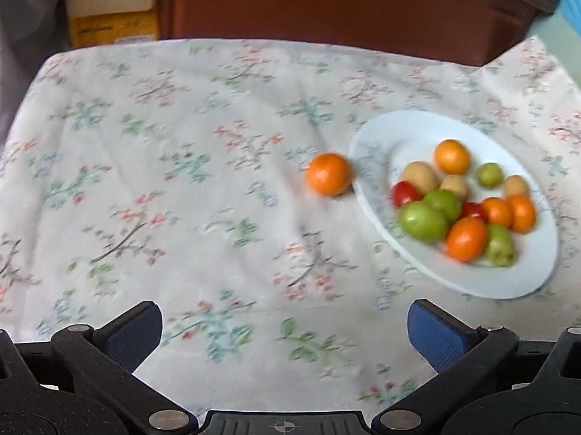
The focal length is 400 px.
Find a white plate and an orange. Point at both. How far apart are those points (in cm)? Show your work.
White plate: pixel (398, 138), depth ≈ 34.3 cm
Orange: pixel (327, 174), depth ≈ 27.9 cm
Offset in the image plane ≈ 8.1 cm
Depth offset = 34.3 - 27.9 = 6.4 cm
Total distance = √(offset in the image plane² + depth offset²) = √(8.1² + 6.4²) = 10.3 cm
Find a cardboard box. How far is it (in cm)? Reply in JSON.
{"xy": [109, 0], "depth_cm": 42.4}
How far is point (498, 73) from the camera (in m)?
0.449
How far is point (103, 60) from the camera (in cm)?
34.5
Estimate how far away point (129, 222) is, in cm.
24.6
